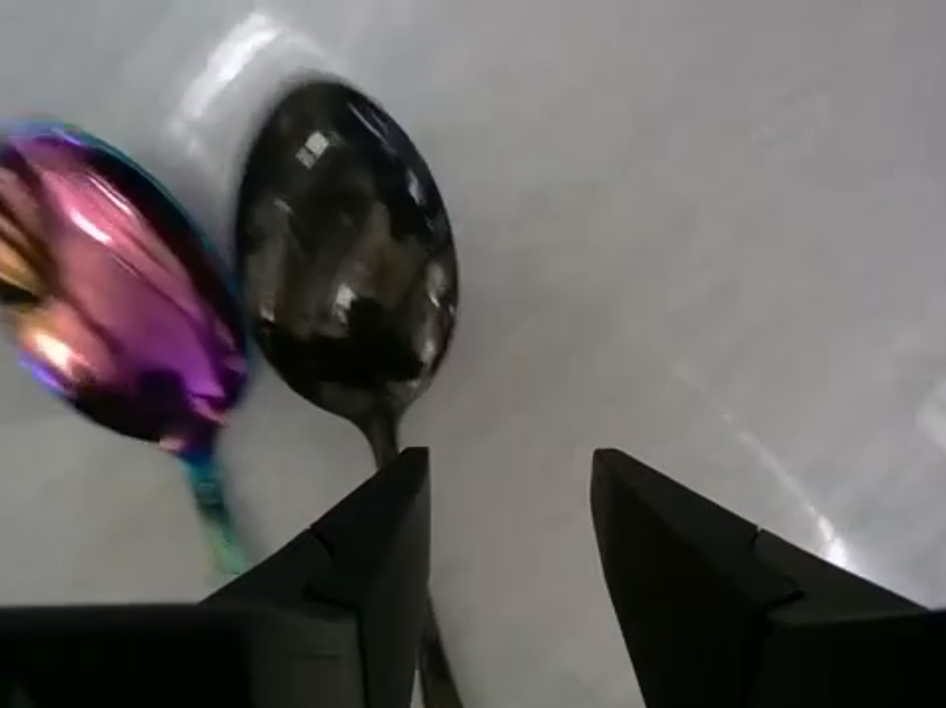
Jaw opening for the glossy black spoon at pixel column 348, row 252? No need to be exact.
Answer:
roughly 5 centimetres
Let me know the depth of the teal handle at pixel column 210, row 507. No need to be exact.
Answer:
That's 17 centimetres.
Check the length of the glossy black spoon at pixel column 348, row 252. No need to be exact.
Answer:
8 centimetres.
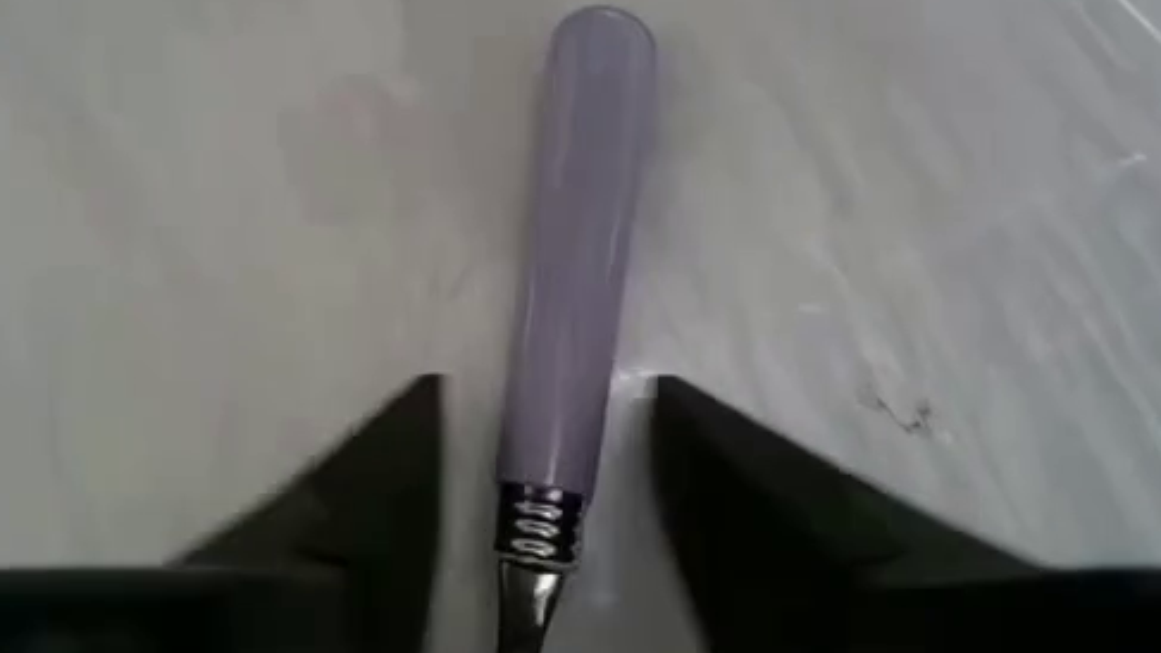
Let me know the depth of the lilac handle at pixel column 578, row 227. No need to be exact.
Answer:
That's 10 centimetres.
